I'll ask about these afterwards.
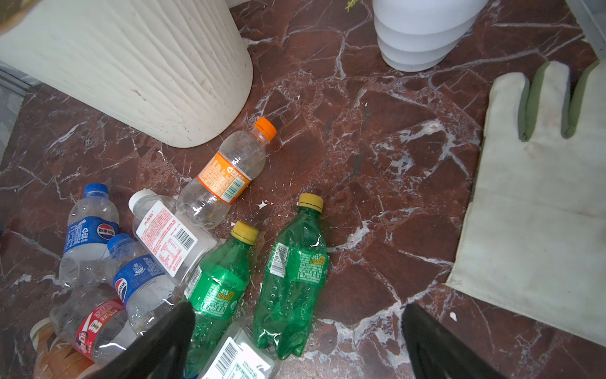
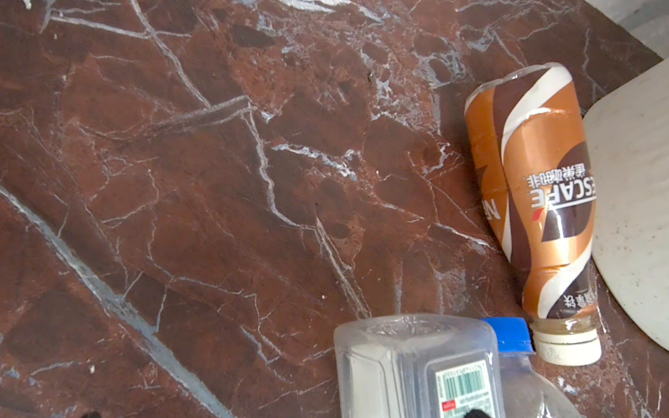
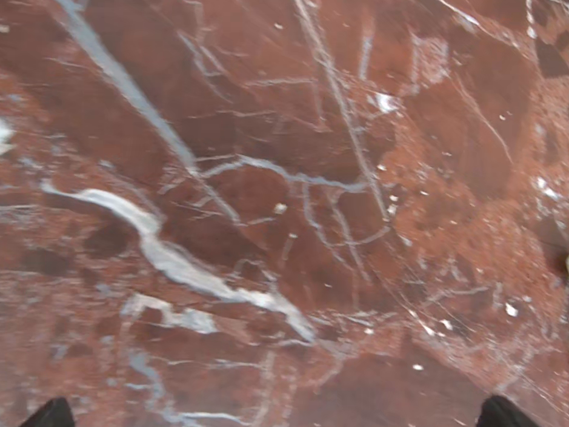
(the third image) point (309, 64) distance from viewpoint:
20.0 cm
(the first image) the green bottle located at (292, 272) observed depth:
22.9 cm
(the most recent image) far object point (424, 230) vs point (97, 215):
Point (424, 230)
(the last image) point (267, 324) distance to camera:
18.0 cm
